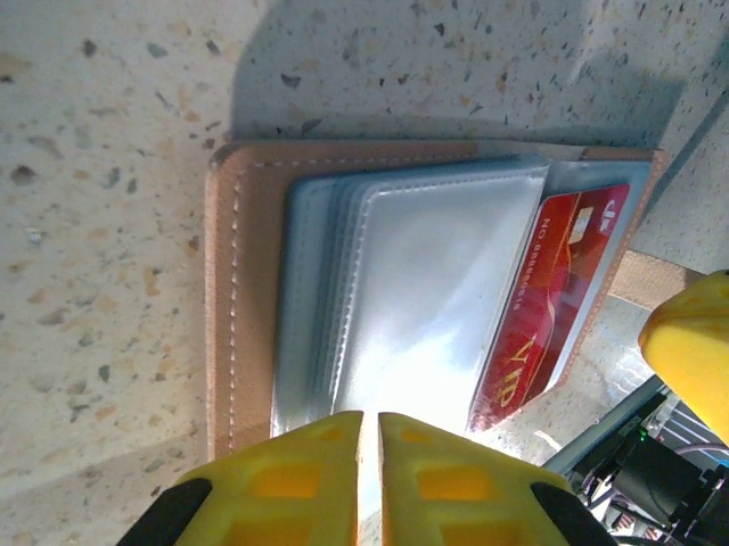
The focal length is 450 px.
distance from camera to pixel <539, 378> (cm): 16.4
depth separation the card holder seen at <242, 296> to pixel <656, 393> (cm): 40.4
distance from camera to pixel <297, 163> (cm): 6.6
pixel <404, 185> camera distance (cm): 7.3
